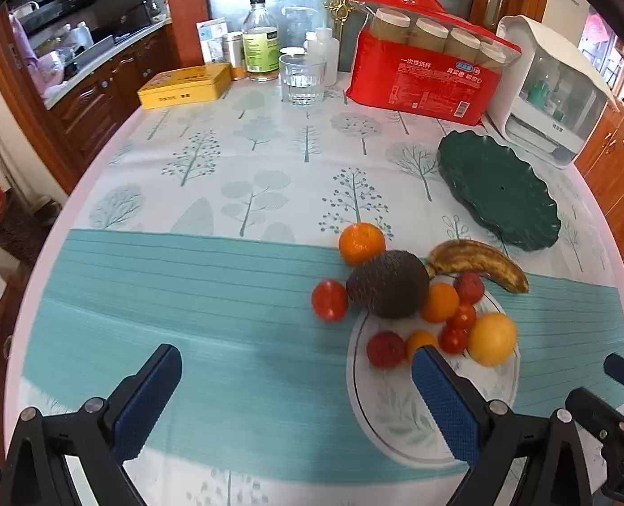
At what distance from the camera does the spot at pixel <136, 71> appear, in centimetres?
around 117 centimetres
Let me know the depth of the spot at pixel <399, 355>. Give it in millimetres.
around 211 millimetres
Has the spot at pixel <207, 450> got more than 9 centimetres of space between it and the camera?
yes
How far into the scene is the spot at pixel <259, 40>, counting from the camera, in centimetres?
around 42 centimetres
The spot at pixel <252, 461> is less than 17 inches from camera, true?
yes
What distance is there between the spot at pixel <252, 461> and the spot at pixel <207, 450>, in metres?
around 0.04 metres
